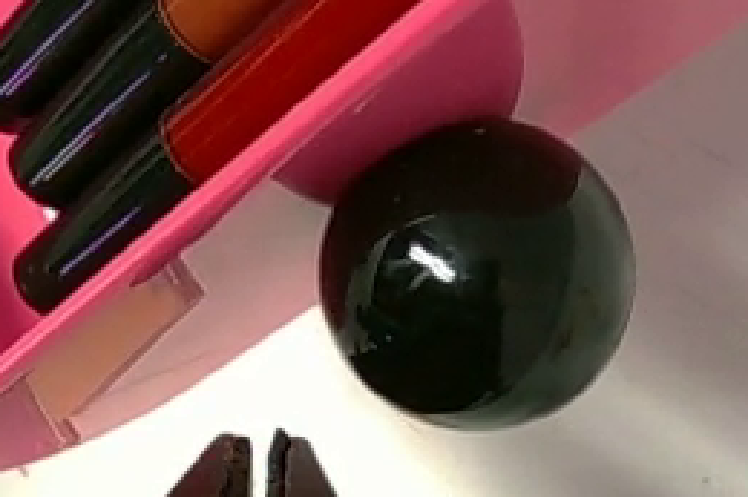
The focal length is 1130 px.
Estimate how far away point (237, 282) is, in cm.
14.0
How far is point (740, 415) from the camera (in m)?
0.220
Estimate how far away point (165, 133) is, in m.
0.139
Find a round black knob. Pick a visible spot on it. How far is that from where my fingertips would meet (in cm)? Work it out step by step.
Where the fingertips would meet: at (260, 464), depth ≈ 14.9 cm
Round black knob: at (476, 251), depth ≈ 11.0 cm
Ahead = object depth - fingertip depth = 11.0 - 14.9 = -3.9 cm
Right of the fingertips ≈ 2.3 cm
Down from the fingertips ≈ -2.5 cm
Distance = sqrt(ahead^2 + right^2 + down^2) = sqrt((-3.9)^2 + 2.3^2 + (-2.5)^2) = 5.2 cm
